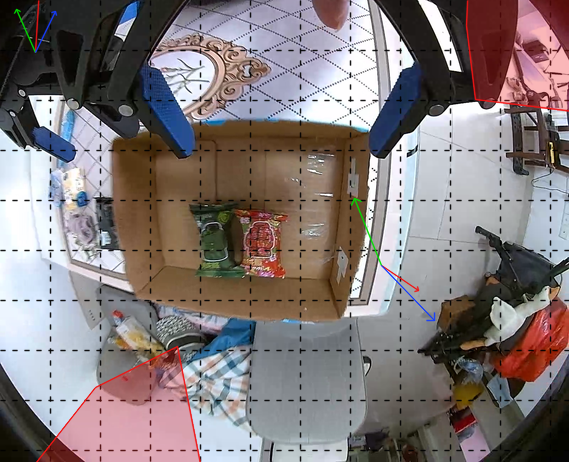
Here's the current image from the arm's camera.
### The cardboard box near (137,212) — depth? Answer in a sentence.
The range from the camera to the cardboard box near (137,212) is 11.8 inches.

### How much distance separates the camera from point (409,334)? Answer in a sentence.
Along the camera's viewing axis, point (409,334) is 50.7 inches out.

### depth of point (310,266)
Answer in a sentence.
By my estimate, point (310,266) is 14.5 inches from the camera.

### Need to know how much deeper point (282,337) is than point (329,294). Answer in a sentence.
Measured from the camera, point (282,337) sits behind point (329,294) by 15.8 inches.

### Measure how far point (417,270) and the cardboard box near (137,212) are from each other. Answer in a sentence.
The real-world distance between point (417,270) and the cardboard box near (137,212) is approximately 55.8 inches.

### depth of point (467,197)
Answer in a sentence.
Point (467,197) has a depth from the camera of 40.2 inches.

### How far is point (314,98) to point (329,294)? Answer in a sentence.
As the crow flies, point (314,98) to point (329,294) is 12.5 inches.

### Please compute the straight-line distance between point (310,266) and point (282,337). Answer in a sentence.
The estimated distance from point (282,337) to point (310,266) is 20.3 inches.

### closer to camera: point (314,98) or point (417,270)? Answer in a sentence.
Of point (314,98) and point (417,270), nearest the camera position is point (314,98).

